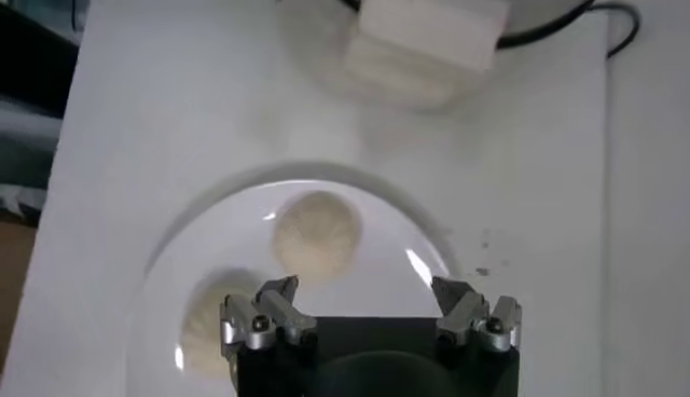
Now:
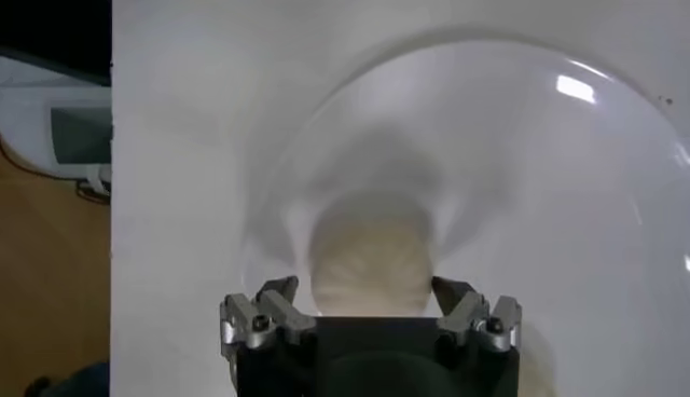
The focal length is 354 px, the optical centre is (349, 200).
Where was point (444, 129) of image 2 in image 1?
[309, 230]
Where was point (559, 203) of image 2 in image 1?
[387, 289]
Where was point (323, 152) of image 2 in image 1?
[217, 239]
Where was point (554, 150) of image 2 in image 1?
[385, 251]
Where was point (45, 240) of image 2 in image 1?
out of view
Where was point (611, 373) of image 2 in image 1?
out of view
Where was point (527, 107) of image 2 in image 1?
[367, 220]
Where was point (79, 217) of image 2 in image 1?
out of view
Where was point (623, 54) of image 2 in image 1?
[438, 189]
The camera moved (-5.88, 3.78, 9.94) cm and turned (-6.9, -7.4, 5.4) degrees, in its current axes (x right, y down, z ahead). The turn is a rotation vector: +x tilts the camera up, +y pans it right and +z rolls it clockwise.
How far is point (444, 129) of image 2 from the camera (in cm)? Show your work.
In image 1: (309, 230)
Lens distortion: small
Without the rotation = (309, 230) rotated by (6.9, 7.4, -5.4) degrees = (356, 189)
Disparity in x = 356 - 444 = -88 px
Pixels from centre = 356 - 349 = 7 px
Depth = (focal length · move right - pixels from centre · move ahead) / disparity = (354 · (-5.88) - 7 · 9.94) / (-88) = (-2081.52 - 69.58) / (-88) = -2151.1 / (-88) = 24.4 cm
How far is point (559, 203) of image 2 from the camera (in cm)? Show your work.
In image 1: (387, 289)
Lens distortion: small
Without the rotation = (387, 289) rotated by (6.9, 7.4, -5.4) degrees = (439, 240)
Disparity in x = 439 - 559 = -120 px
Pixels from centre = 439 - 349 = 90 px
Depth = (focal length · move right - pixels from centre · move ahead) / disparity = (354 · (-5.88) - 90 · 9.94) / (-120) = (-2081.52 - 894.6) / (-120) = -2976.12 / (-120) = 24.8 cm
